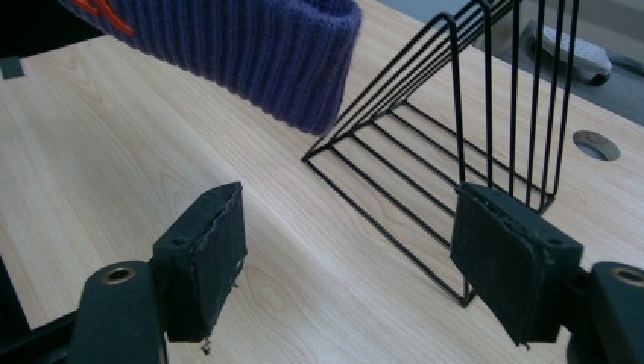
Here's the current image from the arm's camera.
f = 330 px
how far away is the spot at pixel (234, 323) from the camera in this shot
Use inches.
9 inches
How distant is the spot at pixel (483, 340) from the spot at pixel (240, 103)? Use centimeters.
33 centimeters
